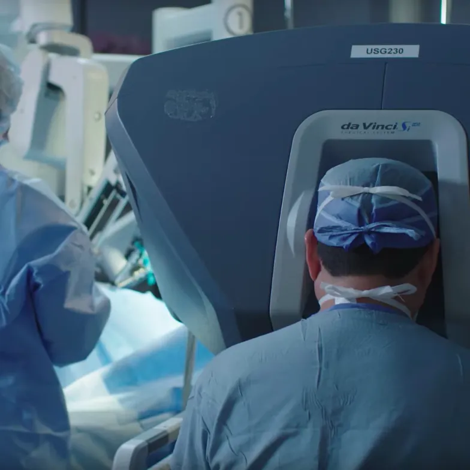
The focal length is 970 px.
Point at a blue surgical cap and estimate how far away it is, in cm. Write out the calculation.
Position in the image: (376, 206)
Opposite edges: (318, 205), (436, 207)
Size in pixels = sqrt((436 - 318)**2 + (207 - 205)**2) = 118 px
Real size ~ 17.5 cm
Distance from the camera = focal length * real size / size in pixels = 970 * 17.5 / 118 = 143.9 cm
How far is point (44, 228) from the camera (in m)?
1.920
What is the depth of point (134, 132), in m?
1.636
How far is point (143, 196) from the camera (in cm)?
164.9
